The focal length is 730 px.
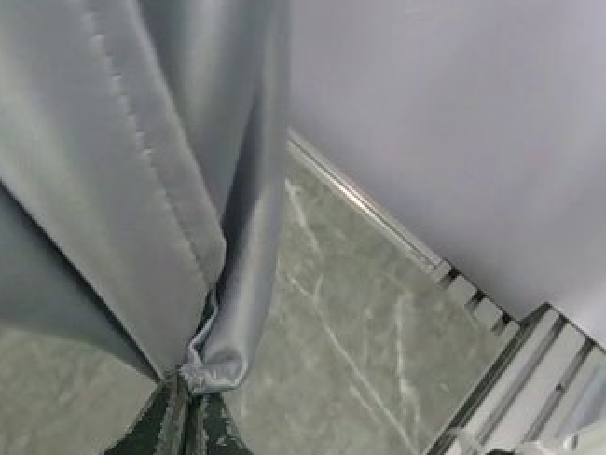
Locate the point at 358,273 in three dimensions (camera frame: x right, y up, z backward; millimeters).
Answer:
(44, -38, -598)

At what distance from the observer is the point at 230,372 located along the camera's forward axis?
0.439 ft

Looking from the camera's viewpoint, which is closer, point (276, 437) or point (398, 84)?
point (276, 437)

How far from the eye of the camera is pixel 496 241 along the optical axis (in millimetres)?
660

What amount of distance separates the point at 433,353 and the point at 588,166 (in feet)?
0.596

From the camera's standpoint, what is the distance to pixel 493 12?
0.568m

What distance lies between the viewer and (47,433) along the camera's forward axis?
1.366ft

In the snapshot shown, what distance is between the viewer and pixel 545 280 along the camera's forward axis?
651 mm

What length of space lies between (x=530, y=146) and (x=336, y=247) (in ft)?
0.554

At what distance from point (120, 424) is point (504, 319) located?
1.182 ft

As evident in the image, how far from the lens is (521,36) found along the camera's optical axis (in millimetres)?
566

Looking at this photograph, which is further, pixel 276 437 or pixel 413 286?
pixel 413 286

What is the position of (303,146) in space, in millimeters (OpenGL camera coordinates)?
(-2, 72, -682)

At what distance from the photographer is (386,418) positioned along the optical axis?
522mm

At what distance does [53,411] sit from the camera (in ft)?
1.398

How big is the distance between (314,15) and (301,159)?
0.399 ft

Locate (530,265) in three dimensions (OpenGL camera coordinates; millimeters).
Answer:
(194, -35, -653)

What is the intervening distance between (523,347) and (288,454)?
0.803 feet

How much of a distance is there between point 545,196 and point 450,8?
0.545 feet

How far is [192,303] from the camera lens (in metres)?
0.134
